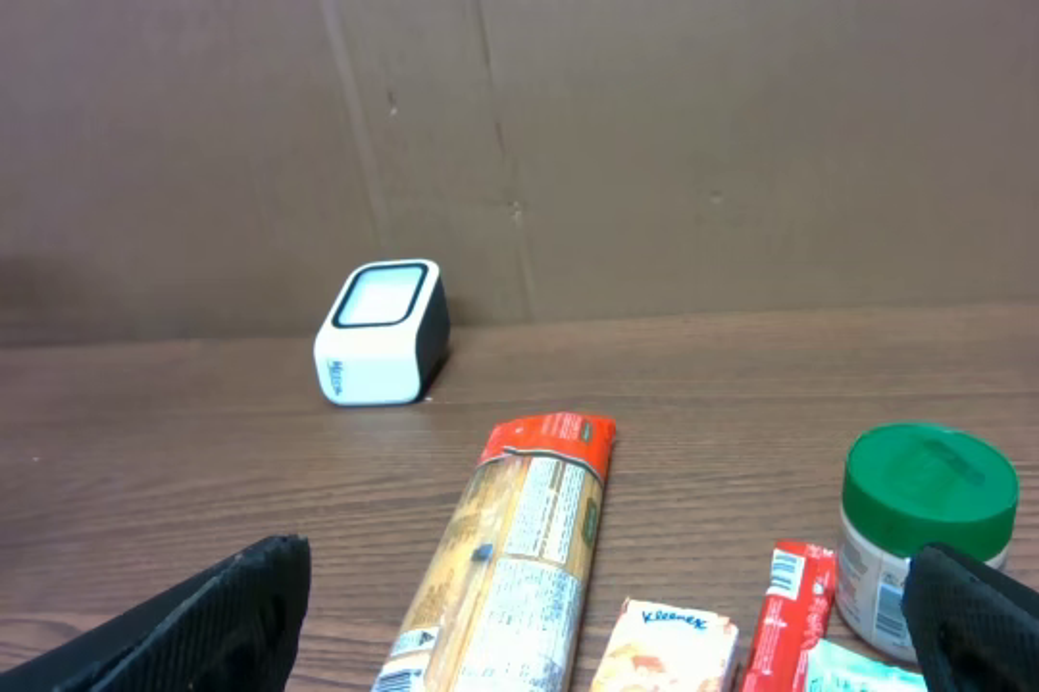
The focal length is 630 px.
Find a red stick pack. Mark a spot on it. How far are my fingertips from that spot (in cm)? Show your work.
Where the fingertips would meet: pixel (608, 572), depth ≈ 9.5 cm
Red stick pack: pixel (789, 616), depth ≈ 28.7 cm
Forward = object depth − fingertip depth = 28.7 − 9.5 = 19.2 cm
Right of the fingertips ≈ 8.3 cm
Down from the fingertips ≈ 9.1 cm
Total distance = √(forward² + right² + down²) = √(19.2² + 8.3² + 9.1²) = 22.8 cm
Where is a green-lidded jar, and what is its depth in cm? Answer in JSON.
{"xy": [930, 519], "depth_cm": 23.5}
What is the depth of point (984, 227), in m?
0.565
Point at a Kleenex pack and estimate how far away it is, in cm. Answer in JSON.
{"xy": [662, 650], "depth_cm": 25.5}
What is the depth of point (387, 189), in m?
0.615
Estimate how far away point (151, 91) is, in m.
0.600
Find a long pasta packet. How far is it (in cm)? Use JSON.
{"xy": [520, 558], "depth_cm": 30.2}
